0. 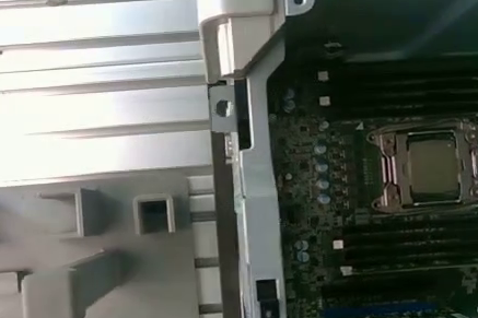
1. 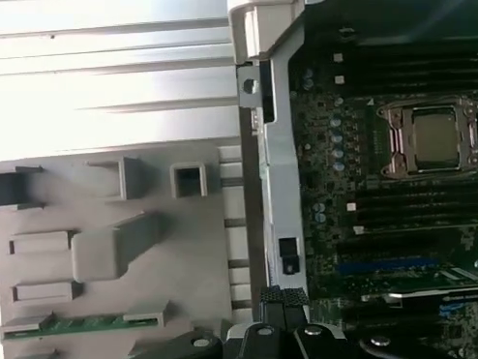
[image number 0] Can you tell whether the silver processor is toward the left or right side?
Right.
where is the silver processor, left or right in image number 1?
Right.
